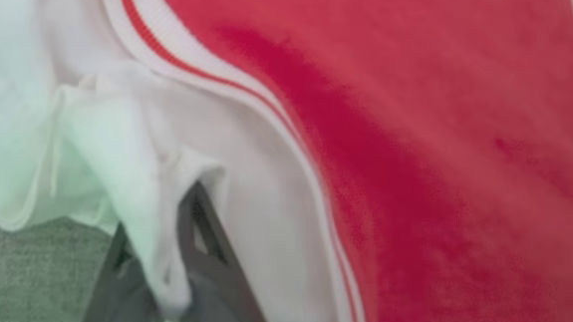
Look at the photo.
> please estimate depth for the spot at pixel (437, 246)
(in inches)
about 5 in
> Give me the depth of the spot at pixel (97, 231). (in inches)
about 4 in
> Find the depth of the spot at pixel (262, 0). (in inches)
about 5 in
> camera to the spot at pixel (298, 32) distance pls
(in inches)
about 5 in
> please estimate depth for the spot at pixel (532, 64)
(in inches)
about 6 in
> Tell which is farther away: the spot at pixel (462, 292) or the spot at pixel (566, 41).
the spot at pixel (566, 41)
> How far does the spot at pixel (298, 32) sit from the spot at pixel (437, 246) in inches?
about 2 in
